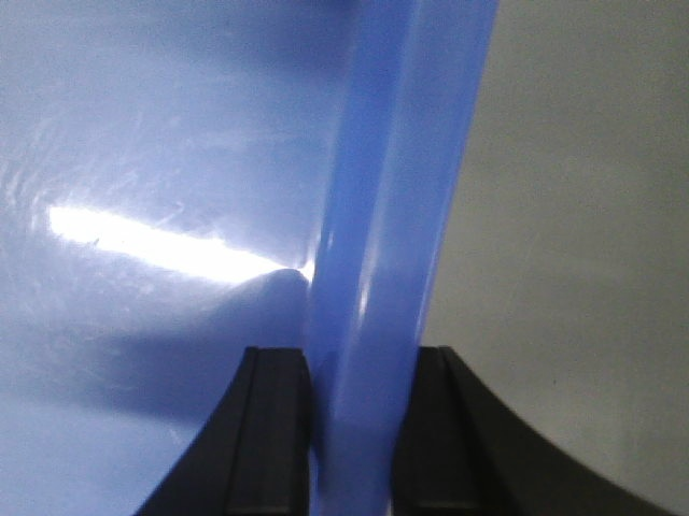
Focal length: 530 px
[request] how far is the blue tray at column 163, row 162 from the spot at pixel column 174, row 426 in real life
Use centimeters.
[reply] 7.0 centimetres.
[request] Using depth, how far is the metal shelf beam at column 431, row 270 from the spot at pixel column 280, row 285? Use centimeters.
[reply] No metal shelf beam visible.
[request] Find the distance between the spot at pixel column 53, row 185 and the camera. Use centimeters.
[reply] 13.0 centimetres.
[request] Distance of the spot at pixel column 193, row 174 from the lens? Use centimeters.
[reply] 13.3 centimetres.
